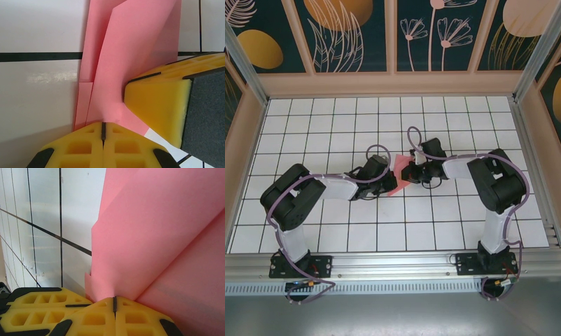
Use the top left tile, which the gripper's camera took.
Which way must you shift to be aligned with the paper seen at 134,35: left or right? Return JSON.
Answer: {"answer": "right"}
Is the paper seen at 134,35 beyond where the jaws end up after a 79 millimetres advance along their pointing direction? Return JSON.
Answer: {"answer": false}
